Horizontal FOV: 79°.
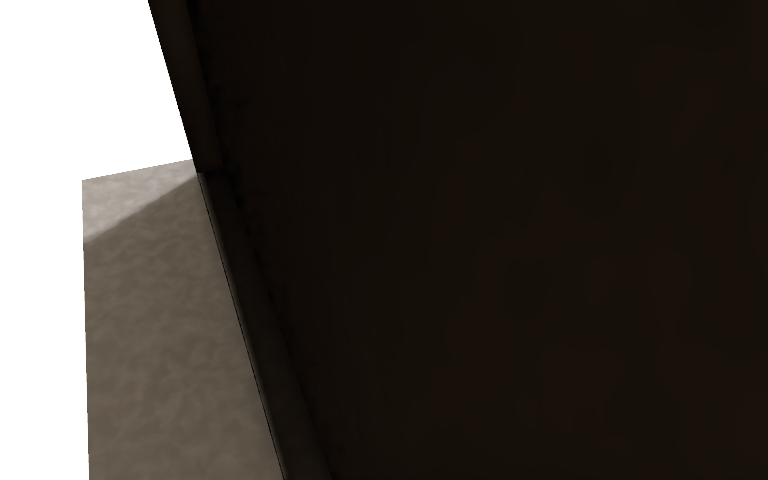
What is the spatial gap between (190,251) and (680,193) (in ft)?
5.202

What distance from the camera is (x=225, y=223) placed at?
5.335ft

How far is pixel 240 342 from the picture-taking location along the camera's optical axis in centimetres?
130.9

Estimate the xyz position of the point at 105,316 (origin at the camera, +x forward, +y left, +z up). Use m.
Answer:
(1.339, 0.800, -0.220)

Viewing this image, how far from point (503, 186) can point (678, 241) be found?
0.067m

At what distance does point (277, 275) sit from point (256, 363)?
0.385 metres

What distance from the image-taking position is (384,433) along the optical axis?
0.453 metres

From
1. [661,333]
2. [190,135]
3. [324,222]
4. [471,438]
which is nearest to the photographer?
[661,333]

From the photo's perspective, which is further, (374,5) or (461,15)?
(374,5)

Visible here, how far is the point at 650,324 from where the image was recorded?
0.410 feet

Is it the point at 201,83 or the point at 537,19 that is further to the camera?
the point at 201,83

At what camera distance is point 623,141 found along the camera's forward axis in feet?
0.387

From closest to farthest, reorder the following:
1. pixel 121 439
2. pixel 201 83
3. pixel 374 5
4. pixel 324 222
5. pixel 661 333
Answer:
1. pixel 661 333
2. pixel 374 5
3. pixel 324 222
4. pixel 121 439
5. pixel 201 83

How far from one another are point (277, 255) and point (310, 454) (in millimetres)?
526

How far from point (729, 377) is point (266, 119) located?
585 millimetres

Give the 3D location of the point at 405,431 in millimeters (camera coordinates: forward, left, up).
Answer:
(381, -18, -156)

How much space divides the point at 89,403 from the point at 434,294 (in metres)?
1.248

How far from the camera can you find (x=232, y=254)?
1530mm

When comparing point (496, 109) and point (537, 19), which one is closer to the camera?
point (537, 19)

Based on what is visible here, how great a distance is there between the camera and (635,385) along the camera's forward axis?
13.6 centimetres

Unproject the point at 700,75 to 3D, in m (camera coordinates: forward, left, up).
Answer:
(0.097, -0.066, 0.034)

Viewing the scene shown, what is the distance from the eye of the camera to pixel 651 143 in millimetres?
111

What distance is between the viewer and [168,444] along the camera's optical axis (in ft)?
3.640
